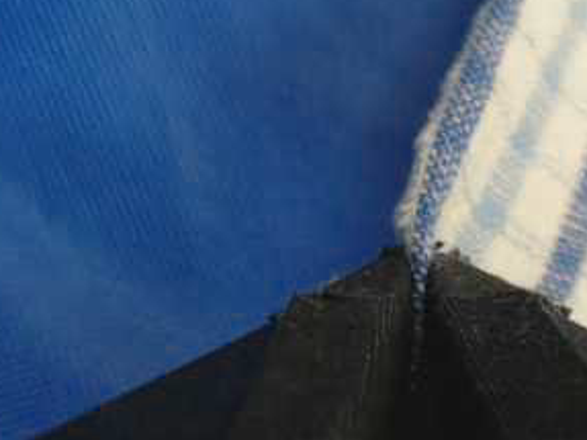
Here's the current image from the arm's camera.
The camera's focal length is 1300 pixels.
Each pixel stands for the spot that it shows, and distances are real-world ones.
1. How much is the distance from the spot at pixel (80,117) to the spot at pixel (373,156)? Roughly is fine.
5 centimetres
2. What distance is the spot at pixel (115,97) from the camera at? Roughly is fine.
23 centimetres
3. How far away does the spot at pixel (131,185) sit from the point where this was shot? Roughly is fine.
23 centimetres
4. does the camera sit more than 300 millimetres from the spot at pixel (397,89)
No
